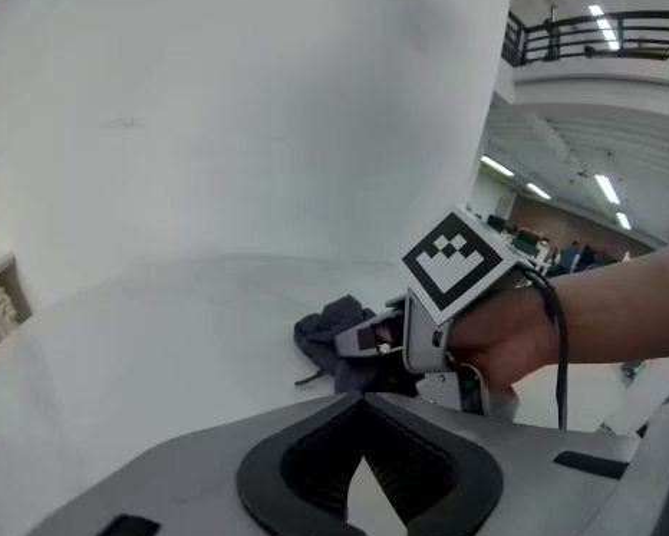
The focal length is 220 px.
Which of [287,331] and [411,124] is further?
[411,124]

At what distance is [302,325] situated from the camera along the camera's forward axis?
0.863 ft

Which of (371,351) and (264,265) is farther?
(264,265)

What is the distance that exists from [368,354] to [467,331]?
3.73 inches

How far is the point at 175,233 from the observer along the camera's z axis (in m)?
0.41

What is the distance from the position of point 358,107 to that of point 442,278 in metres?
0.42

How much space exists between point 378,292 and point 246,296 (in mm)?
244

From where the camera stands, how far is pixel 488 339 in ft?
0.41

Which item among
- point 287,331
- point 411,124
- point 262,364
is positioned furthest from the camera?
point 411,124

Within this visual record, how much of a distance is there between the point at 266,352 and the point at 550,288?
286 mm

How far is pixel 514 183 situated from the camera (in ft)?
14.19

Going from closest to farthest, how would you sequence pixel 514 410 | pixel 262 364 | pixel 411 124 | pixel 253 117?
pixel 514 410, pixel 262 364, pixel 253 117, pixel 411 124

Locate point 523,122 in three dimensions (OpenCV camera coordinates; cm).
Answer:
(266.6, -223.2, 221.2)

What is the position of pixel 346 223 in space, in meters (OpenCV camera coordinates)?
(0.027, -0.101, 0.490)

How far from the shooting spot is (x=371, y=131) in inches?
16.29

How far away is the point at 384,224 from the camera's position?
512mm

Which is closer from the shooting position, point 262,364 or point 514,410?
point 514,410

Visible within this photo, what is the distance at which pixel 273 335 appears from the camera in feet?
0.91

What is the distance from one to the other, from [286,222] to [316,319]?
26.4 centimetres

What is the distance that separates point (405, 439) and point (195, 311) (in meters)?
0.32

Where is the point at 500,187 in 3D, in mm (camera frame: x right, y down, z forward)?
(4054, -2118, 4420)

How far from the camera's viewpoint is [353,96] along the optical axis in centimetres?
37.7

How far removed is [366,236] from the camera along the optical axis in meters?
0.51
